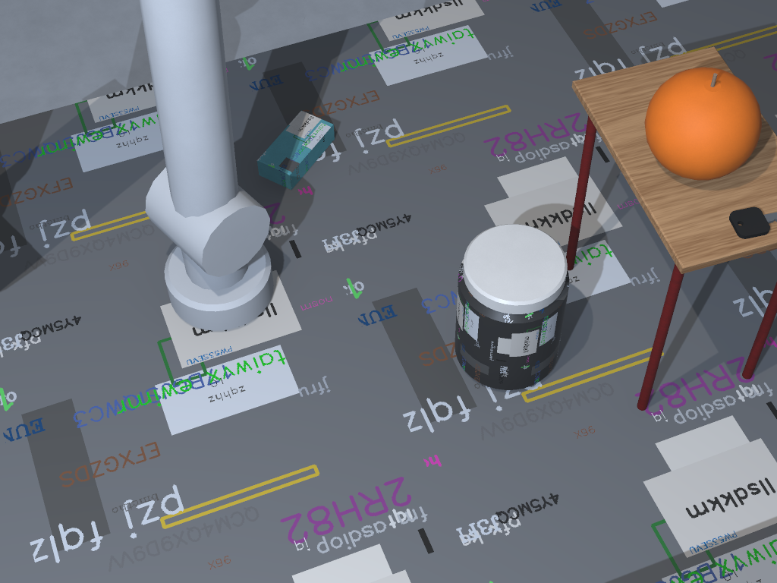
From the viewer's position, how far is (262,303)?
3.525 feet

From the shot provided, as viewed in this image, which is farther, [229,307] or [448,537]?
[229,307]

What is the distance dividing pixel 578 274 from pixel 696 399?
0.151 m

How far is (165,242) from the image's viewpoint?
113.3 centimetres

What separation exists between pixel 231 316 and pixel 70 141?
0.275 metres

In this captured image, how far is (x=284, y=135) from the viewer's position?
1179mm

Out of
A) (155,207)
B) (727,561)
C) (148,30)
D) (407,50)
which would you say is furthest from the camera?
(407,50)

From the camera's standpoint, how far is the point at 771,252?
111.9cm

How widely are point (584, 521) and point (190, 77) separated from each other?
43.3 cm

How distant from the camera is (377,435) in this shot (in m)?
1.014

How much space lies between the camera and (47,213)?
1155 mm

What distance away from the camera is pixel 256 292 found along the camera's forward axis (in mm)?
1059

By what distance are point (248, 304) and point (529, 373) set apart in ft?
0.770

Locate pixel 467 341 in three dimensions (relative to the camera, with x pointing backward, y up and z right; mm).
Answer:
(-1008, -39, 61)

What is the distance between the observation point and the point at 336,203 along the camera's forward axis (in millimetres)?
1158

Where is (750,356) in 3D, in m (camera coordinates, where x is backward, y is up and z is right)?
(-1.019, -0.051, 0.285)

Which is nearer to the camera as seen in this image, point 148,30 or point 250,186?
point 148,30
